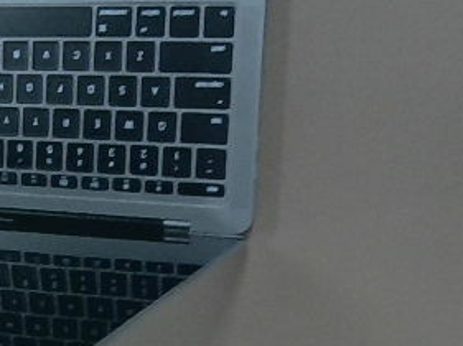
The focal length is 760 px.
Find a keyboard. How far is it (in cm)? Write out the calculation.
Pixel: (104, 101)
Opposite edges: (21, 7), (21, 188)
Apparent size = 188 - 7 = 181 px
True size ≈ 10.2 cm
Depth = focal length × true size / apparent size = 760 × 10.2 / 181 = 42.8 cm
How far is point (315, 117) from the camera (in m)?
0.392
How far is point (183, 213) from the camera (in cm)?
40.6
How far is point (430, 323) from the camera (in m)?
0.379
